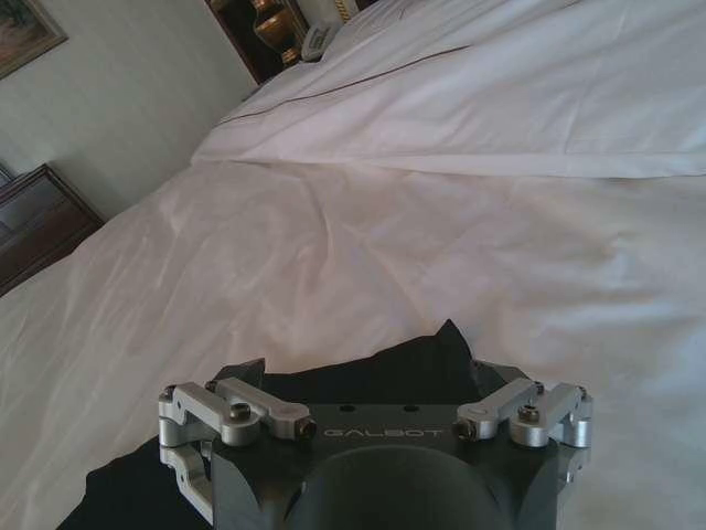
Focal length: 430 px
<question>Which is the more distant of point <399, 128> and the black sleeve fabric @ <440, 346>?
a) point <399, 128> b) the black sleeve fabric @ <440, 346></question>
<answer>a</answer>
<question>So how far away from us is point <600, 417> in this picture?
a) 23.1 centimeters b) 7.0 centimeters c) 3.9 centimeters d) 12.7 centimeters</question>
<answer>a</answer>
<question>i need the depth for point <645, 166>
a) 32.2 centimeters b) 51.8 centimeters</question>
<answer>a</answer>
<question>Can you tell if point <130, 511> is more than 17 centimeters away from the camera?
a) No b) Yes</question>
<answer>b</answer>
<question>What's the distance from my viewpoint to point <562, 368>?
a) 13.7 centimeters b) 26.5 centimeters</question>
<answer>b</answer>
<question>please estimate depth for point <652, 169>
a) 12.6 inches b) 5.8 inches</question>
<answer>a</answer>
